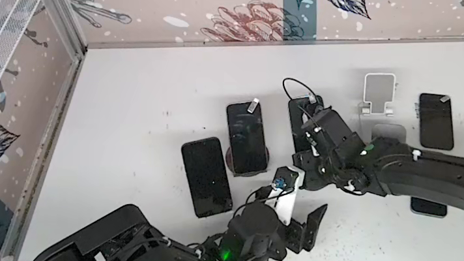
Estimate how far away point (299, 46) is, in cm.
127.5
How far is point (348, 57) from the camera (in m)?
1.233
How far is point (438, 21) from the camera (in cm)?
122.8
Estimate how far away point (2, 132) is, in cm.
95.7
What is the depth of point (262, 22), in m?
1.236
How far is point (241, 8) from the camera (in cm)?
120.9
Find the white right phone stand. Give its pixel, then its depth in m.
(377, 94), 1.021 m
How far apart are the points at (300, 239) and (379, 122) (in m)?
0.374
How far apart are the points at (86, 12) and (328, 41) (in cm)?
63.1
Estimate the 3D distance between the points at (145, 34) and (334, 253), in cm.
73.3
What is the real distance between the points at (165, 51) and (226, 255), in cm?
68.0
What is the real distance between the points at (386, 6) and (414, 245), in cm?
59.6
